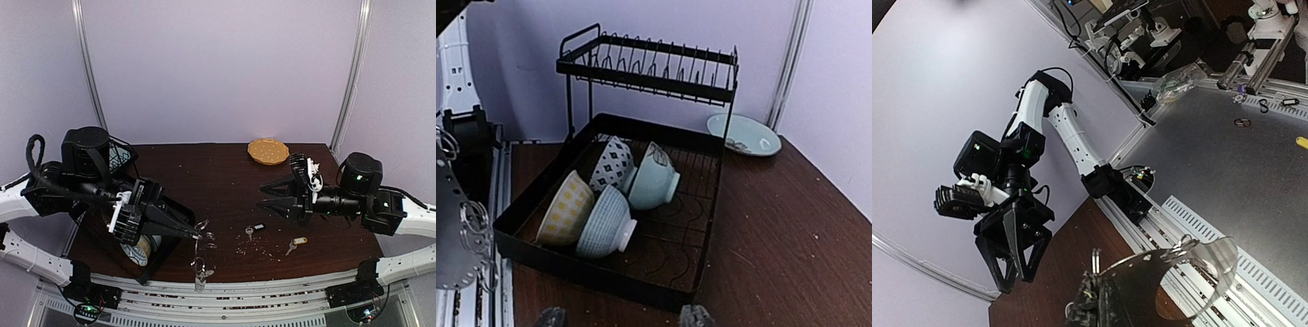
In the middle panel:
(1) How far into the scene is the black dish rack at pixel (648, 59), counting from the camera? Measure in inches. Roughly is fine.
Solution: 28 in.
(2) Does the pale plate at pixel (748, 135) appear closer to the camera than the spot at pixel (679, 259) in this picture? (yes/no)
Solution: No.
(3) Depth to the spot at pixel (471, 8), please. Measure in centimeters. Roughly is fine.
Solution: 59 cm.
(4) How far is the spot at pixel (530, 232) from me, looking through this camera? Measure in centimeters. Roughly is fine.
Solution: 52 cm.
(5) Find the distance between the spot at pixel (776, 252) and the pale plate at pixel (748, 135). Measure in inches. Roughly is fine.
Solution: 15 in.
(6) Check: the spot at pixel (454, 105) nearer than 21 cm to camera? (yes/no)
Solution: No.
